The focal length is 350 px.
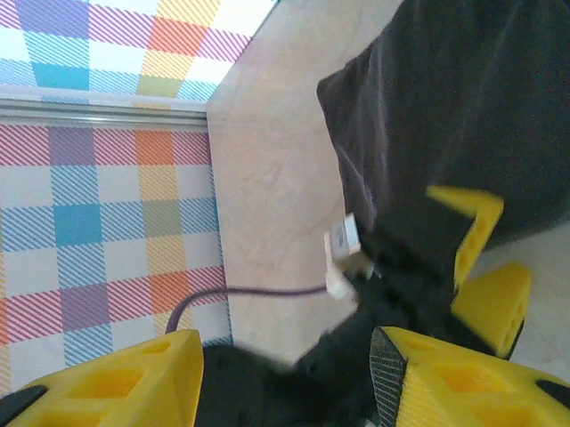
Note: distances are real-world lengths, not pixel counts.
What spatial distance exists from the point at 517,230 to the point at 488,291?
0.046 metres

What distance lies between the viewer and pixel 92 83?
2.236ft

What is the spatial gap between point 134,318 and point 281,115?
1.803ft

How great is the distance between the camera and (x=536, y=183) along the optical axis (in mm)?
213

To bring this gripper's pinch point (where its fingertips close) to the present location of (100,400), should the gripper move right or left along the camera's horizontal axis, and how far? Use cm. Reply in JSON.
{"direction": "left", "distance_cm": 3.2}

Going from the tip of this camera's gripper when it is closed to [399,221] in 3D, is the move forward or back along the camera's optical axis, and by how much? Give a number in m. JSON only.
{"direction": "forward", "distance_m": 0.112}

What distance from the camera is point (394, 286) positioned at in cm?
18.8

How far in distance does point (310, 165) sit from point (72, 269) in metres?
0.562

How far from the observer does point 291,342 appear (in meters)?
0.566

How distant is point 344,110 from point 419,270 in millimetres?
232

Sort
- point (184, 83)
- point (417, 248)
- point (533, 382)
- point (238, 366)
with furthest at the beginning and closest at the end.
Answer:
1. point (184, 83)
2. point (417, 248)
3. point (238, 366)
4. point (533, 382)

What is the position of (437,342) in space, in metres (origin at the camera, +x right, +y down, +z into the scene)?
(0.035, 0.029, 0.078)

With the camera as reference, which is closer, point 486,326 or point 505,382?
point 505,382

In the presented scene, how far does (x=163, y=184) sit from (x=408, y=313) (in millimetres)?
758

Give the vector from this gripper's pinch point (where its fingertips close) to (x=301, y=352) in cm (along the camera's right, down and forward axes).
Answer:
(3.1, 18.0, 45.0)

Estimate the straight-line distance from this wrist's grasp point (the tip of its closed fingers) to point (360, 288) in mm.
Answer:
120

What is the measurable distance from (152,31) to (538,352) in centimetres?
63.8

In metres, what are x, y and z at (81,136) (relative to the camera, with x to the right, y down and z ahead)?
(-0.444, -0.174, 0.773)

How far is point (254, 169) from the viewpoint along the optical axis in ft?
2.096

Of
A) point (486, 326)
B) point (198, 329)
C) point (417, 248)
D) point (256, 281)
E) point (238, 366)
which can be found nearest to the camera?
point (238, 366)

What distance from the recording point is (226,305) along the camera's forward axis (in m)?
0.868

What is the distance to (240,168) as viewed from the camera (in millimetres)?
692

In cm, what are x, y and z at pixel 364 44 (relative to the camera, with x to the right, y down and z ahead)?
(9.1, -18.6, 37.8)

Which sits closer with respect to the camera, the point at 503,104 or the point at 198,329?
the point at 503,104

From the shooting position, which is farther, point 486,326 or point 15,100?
point 15,100

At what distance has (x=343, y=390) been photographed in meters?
0.198

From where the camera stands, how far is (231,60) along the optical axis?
66.9cm
